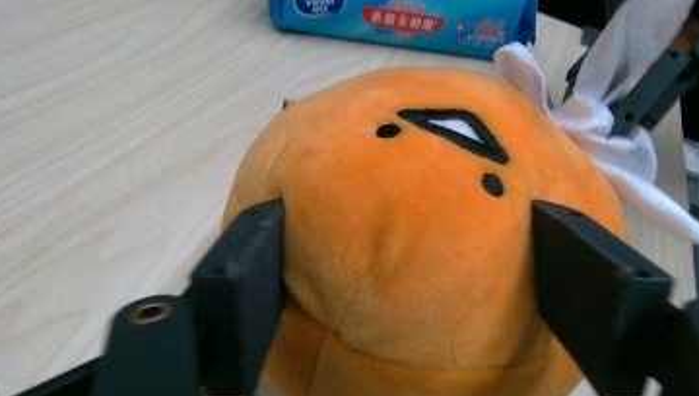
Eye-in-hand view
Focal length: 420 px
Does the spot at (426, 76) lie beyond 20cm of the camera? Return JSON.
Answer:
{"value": false}
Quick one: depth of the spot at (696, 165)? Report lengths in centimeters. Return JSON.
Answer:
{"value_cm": 131.1}
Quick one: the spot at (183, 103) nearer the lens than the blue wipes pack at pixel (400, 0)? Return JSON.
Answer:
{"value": true}
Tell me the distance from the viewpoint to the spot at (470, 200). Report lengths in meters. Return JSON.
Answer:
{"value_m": 0.090}
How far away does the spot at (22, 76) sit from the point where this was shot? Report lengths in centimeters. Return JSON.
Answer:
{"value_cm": 24.6}
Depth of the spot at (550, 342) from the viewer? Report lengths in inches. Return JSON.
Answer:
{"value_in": 3.4}
